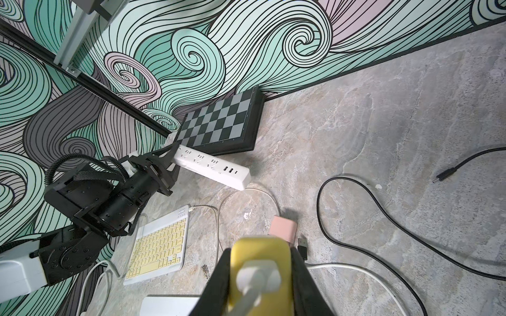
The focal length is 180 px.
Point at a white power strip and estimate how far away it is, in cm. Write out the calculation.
Location: (232, 174)
Opposite edges: (208, 177), (216, 158)
Apparent size = sqrt((216 - 208)^2 + (177 - 158)^2) = 21 px
Real size: about 4.4 cm
Depth = focal length * real size / apparent size = 180 * 4.4 / 21 = 37.7 cm
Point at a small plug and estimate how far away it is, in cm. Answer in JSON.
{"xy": [303, 242], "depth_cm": 29.3}
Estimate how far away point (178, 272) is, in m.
0.416
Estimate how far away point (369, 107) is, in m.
0.333
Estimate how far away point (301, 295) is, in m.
0.064
